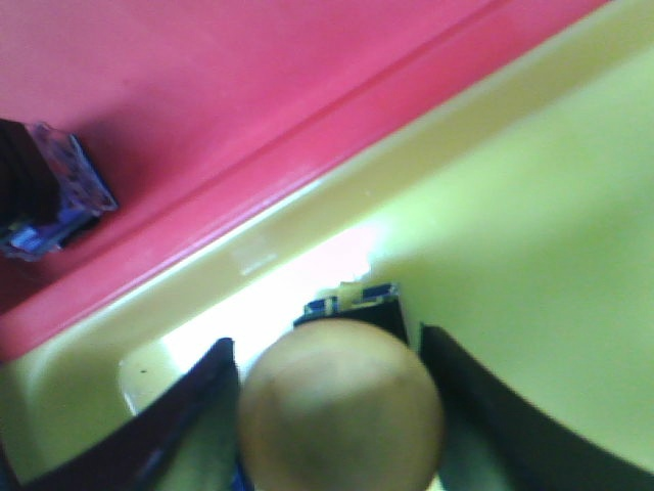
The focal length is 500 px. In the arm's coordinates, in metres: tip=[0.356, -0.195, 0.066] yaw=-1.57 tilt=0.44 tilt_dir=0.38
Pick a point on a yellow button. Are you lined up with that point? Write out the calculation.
Yellow button: pixel (343, 409)
Where the gripper would land: (337, 371)
Gap right in the image ≈ 0.005 m
Gap up in the image ≈ -0.001 m
Image right, in the arm's axes = (cos(yaw), sin(yaw)) = (cos(-1.57), sin(-1.57)) = (0.001, -1.000)
Image up, in the arm's axes = (-sin(yaw), cos(yaw)) = (1.000, 0.001)
Move = gap right × image right + gap up × image up = 0.005 × (0.001, -1.000) + (-0.001) × (1.000, 0.001) = (-0.001, -0.005) m
Target = tip + move = (0.356, -0.195) + (-0.001, -0.005) = (0.355, -0.200) m
Length of the move = √((-0.001)² + (-0.005)²) = 0.005 m
Lined up (within 0.02 m)? 0.005 < 0.02, so yes
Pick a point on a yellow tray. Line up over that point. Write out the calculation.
Yellow tray: pixel (531, 205)
Where the gripper would land: (337, 371)
Gap right in the image ≈ 0.054 m
Gap up in the image ≈ 0.041 m
Image right, in the arm's axes = (cos(yaw), sin(yaw)) = (cos(-1.57), sin(-1.57)) = (0.001, -1.000)
Image up, in the arm's axes = (-sin(yaw), cos(yaw)) = (1.000, 0.001)
Move = gap right × image right + gap up × image up = 0.054 × (0.001, -1.000) + 0.041 × (1.000, 0.001) = (0.041, -0.054) m
Target = tip + move = (0.356, -0.195) + (0.041, -0.054) = (0.397, -0.249) m
Length of the move = √(0.041² + (-0.054)²) = 0.068 m
Lined up to begin with (within 0.02 m)? 0.068 ≥ 0.02, so no
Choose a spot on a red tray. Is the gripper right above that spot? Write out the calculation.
Red tray: pixel (204, 92)
Where the gripper would land: (337, 371)
Gap right in the image ≈ -0.053 m
Gap up in the image ≈ 0.084 m
Image right, in the arm's axes = (cos(yaw), sin(yaw)) = (cos(-1.57), sin(-1.57)) = (0.001, -1.000)
Image up, in the arm's axes = (-sin(yaw), cos(yaw)) = (1.000, 0.001)
Move = gap right × image right + gap up × image up = -0.053 × (0.001, -1.000) + 0.084 × (1.000, 0.001) = (0.084, 0.053) m
Target = tip + move = (0.356, -0.195) + (0.084, 0.053) = (0.440, -0.142) m
Length of the move = √(0.084² + 0.053²) = 0.099 m
Lined up (within 0.02 m)? 0.099 ≥ 0.02, so no
